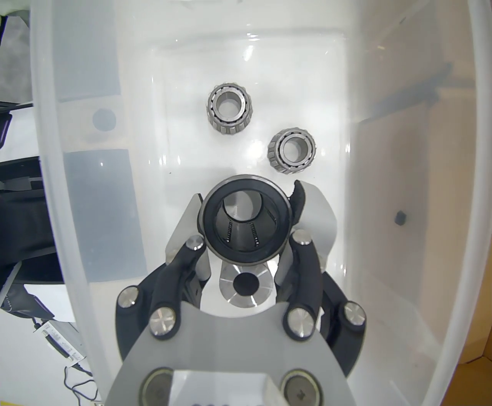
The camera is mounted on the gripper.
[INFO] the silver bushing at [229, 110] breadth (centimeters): 3.5
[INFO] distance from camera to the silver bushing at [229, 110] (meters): 0.150
